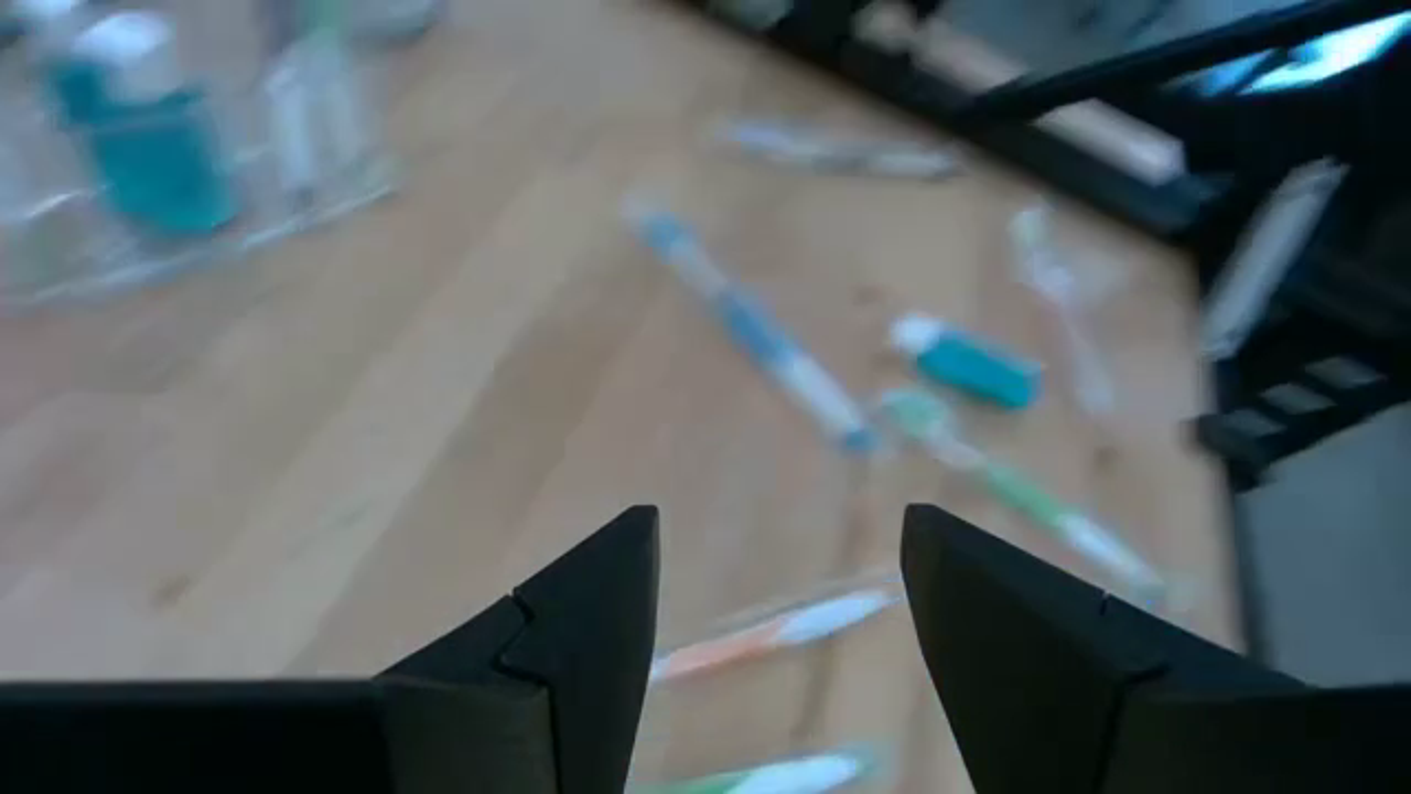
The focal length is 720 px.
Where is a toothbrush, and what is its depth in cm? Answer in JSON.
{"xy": [918, 415], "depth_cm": 39.7}
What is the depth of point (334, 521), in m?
0.281
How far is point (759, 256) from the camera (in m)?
0.434
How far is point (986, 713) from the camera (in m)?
0.080
